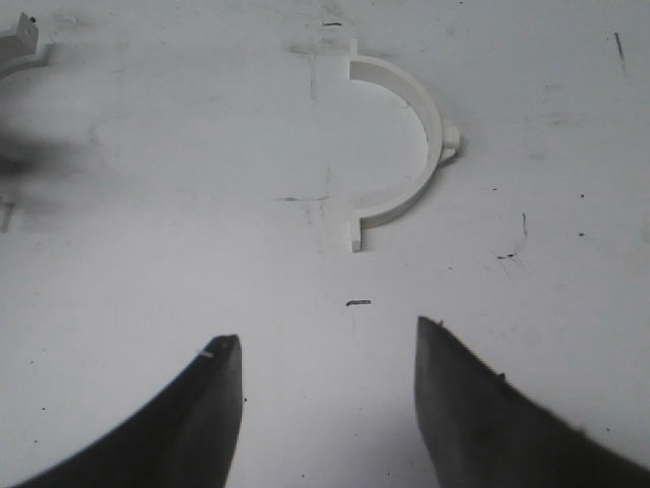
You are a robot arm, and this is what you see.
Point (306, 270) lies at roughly 12.5 in from the camera.
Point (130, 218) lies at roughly 13.1 in from the camera.
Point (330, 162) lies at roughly 13.5 in from the camera.
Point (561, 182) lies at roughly 13.1 in from the camera.
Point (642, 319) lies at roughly 11.9 in from the camera.
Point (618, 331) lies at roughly 11.8 in from the camera.
